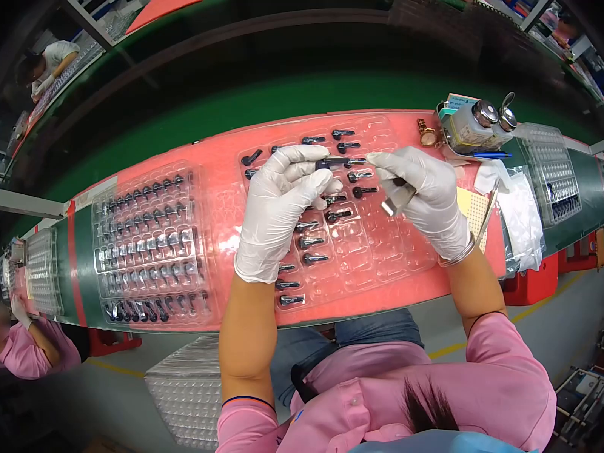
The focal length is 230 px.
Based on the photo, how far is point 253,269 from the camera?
24.3 cm

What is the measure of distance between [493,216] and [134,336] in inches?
69.05

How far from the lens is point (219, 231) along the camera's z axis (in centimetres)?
35.1

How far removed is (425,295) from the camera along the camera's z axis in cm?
32.7

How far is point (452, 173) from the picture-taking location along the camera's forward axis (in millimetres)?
194

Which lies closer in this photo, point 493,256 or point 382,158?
point 382,158

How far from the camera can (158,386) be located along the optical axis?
40.4 centimetres

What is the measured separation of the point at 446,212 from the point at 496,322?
0.201m

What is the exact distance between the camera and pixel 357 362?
15.08 inches

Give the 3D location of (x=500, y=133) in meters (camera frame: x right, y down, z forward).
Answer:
(0.311, -0.152, 0.245)

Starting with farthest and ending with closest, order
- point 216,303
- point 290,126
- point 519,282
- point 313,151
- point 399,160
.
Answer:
point 519,282, point 290,126, point 216,303, point 313,151, point 399,160

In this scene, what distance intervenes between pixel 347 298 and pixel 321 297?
0.039m

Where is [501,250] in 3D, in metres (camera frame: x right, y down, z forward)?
(0.378, 0.038, 0.321)

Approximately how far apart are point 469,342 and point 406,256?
0.175 meters

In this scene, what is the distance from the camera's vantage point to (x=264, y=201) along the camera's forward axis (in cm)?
23.2

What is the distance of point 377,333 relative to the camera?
0.479m

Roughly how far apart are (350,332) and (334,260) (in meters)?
0.304

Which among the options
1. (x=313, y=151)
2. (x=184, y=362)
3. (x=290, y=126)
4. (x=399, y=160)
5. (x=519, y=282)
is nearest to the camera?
(x=399, y=160)

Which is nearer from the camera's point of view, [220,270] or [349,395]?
[349,395]

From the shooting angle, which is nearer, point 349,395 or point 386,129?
point 349,395

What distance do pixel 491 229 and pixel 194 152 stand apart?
21.92 inches

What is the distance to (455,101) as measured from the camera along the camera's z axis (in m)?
0.291

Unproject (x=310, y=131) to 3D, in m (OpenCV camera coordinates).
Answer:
(0.012, -0.146, 0.335)
